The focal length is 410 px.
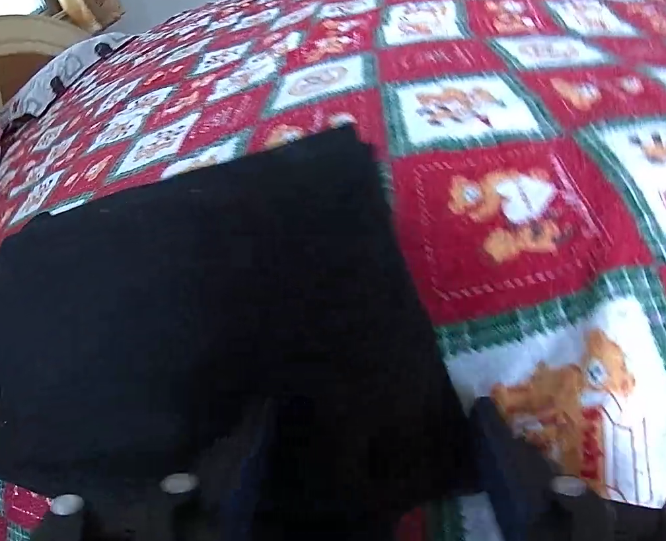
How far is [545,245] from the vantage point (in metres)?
0.13

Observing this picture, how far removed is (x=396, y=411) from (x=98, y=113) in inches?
26.40

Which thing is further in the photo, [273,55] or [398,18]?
[273,55]

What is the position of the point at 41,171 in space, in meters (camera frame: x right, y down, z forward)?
(-0.435, -0.153, 0.476)

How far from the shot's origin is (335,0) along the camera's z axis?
53.5cm

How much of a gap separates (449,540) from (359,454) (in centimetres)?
3.7

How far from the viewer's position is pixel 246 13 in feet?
2.33

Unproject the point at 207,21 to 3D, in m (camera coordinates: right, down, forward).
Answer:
(-0.300, -0.575, 0.779)

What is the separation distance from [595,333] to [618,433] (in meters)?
0.03

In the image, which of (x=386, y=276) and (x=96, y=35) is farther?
(x=96, y=35)

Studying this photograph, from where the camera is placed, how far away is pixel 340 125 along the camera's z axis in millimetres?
244

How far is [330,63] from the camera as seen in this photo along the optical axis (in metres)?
0.34

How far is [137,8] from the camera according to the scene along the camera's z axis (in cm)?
187.2

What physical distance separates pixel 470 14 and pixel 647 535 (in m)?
0.47

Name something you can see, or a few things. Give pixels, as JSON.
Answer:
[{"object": "pants", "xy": [210, 294]}]

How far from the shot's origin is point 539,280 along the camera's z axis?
126 millimetres

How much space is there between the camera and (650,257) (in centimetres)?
11.0

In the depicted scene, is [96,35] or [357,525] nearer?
[357,525]
